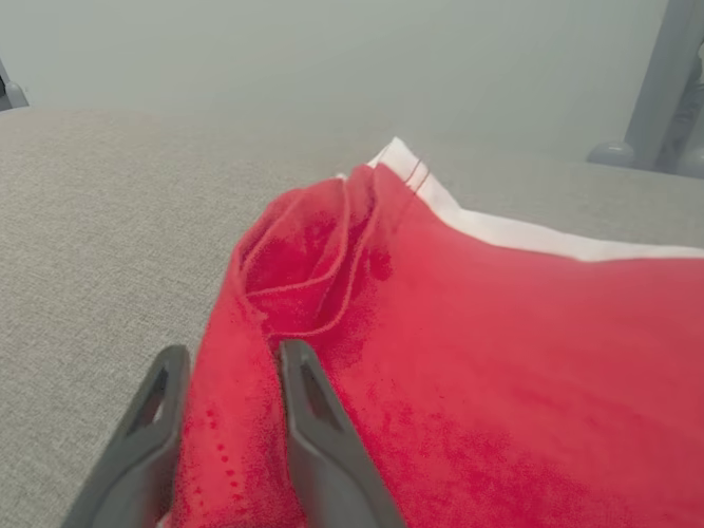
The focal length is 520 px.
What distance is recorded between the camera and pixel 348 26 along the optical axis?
605 millimetres

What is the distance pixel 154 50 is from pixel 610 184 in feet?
2.103

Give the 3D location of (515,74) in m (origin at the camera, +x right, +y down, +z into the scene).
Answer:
(0.154, -0.184, 0.576)

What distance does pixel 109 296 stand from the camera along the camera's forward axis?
8.73 inches

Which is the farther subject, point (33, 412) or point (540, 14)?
point (540, 14)

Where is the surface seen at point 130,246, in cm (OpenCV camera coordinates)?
(-11.3, -1.0, 25.4)

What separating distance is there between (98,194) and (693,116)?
0.525 m

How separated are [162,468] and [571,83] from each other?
0.579 meters

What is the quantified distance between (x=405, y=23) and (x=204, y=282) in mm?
452

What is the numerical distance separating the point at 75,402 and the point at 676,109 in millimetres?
572

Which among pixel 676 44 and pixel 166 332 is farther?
pixel 676 44

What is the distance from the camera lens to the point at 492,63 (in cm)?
57.8

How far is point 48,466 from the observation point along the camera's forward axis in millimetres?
154

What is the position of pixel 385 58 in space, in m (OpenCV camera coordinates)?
(0.032, -0.222, 0.612)

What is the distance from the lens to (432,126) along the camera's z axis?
636 millimetres

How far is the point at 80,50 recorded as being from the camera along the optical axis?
76.0 cm

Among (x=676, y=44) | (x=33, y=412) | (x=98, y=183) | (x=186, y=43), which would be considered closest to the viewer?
(x=33, y=412)

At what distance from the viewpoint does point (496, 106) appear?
600 mm

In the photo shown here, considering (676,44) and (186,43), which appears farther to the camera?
(186,43)

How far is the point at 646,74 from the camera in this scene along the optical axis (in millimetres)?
540

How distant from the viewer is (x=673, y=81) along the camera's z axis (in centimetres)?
53.9

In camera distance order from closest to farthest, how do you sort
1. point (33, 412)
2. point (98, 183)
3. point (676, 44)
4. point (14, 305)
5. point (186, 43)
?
point (33, 412)
point (14, 305)
point (98, 183)
point (676, 44)
point (186, 43)

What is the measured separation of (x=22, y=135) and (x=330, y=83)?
0.366m
